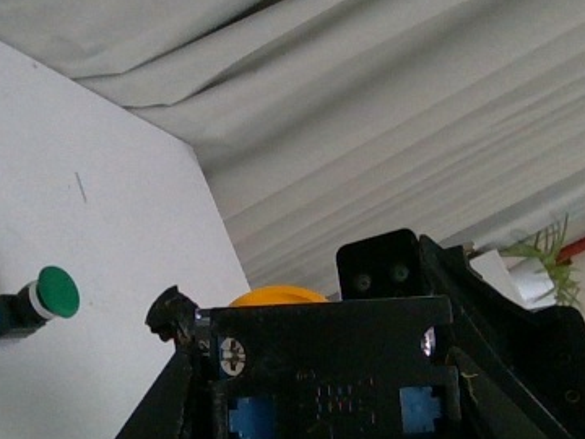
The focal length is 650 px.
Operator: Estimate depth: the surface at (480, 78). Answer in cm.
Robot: 97.1 centimeters
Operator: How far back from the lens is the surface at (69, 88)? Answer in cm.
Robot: 74.2 centimeters
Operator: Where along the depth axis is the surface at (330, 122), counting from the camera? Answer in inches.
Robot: 40.9 inches
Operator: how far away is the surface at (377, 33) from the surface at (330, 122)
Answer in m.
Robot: 0.239 meters
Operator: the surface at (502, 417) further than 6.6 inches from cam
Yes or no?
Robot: no
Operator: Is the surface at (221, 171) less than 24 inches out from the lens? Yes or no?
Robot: no
